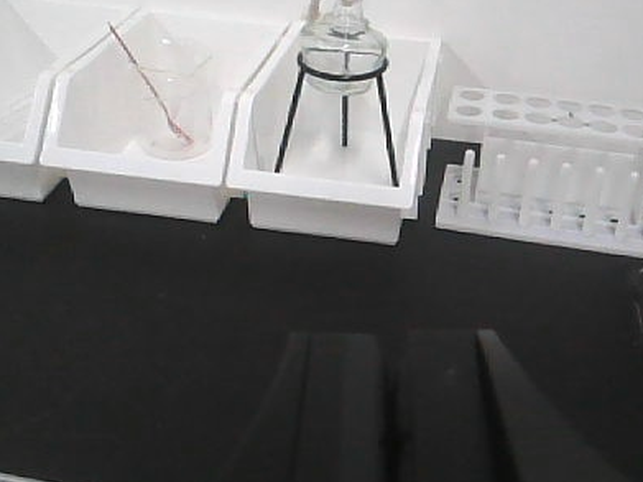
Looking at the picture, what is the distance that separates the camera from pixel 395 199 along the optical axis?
2.113 feet

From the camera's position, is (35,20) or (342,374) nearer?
(342,374)

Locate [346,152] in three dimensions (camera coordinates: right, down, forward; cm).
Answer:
(2.5, -9.0, 82.5)

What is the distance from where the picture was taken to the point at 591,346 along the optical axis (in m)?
0.594

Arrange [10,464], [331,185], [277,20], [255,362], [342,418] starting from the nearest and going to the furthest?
[342,418] < [10,464] < [255,362] < [331,185] < [277,20]

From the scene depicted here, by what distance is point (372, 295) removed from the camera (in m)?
0.641

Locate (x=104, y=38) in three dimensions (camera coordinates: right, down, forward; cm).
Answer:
(-20.1, -18.9, 76.7)

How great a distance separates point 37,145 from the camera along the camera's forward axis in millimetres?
694

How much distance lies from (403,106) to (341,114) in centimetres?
7.3

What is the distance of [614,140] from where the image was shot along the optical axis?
662 mm

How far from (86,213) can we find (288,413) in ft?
2.195

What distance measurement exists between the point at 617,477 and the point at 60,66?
27.83 inches

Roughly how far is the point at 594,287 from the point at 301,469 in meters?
0.607

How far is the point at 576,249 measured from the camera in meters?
0.692

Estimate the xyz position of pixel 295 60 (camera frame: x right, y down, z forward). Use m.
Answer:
(-0.026, -0.174, 0.776)

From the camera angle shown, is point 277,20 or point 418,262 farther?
point 277,20

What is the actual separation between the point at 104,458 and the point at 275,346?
0.136 m

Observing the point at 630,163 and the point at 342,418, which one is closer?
the point at 342,418

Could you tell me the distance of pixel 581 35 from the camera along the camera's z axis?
0.762 m

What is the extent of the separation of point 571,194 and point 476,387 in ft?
2.085

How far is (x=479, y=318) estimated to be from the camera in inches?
24.38

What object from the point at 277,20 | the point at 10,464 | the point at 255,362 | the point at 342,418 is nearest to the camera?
the point at 342,418

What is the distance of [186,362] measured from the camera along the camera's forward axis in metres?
0.582
